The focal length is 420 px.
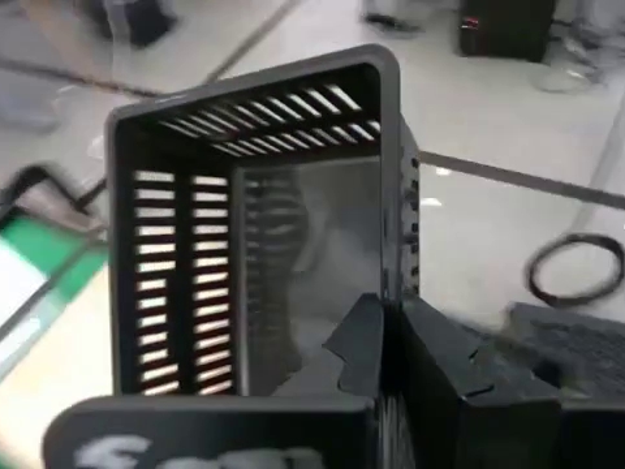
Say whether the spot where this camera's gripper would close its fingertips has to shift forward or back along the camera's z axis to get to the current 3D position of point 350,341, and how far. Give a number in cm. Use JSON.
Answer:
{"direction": "back", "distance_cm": 3.3}

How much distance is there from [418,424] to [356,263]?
0.285 ft

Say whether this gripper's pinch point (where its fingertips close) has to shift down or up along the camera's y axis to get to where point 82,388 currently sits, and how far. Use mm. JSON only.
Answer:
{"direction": "down", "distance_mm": 97}

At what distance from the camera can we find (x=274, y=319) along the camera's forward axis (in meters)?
0.178

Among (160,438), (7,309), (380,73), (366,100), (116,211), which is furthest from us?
(7,309)

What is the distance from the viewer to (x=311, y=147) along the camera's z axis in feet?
0.545

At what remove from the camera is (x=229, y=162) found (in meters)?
0.186

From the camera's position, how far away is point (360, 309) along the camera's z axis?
0.092 meters

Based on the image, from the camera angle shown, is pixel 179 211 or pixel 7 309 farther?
pixel 7 309

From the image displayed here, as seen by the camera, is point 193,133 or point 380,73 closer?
point 380,73

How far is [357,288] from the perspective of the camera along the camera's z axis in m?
0.161

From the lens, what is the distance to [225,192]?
18.9cm

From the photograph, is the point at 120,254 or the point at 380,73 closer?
the point at 380,73

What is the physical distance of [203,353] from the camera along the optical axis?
0.582 feet

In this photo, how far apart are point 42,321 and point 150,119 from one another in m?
0.443

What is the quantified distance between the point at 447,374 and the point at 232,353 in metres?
0.137

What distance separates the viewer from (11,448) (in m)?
0.310

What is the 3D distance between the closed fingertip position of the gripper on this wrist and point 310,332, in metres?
0.068

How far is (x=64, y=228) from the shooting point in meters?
0.653

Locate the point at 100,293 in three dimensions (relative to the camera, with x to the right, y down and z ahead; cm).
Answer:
(-18.3, 5.2, 37.8)

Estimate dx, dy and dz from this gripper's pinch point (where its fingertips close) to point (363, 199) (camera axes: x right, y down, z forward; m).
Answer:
(0.001, -0.032, 0.054)

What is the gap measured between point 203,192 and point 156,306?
5.1cm

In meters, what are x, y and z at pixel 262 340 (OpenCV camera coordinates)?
(-0.021, 0.045, 0.180)

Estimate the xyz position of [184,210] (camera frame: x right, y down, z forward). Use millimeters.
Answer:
(-52, -10, 176)

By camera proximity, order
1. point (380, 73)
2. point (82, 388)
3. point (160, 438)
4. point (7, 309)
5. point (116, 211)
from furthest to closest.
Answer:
point (7, 309) > point (82, 388) > point (116, 211) > point (380, 73) > point (160, 438)

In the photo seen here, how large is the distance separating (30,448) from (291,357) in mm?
251

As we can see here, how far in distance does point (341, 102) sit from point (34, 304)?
0.519 metres
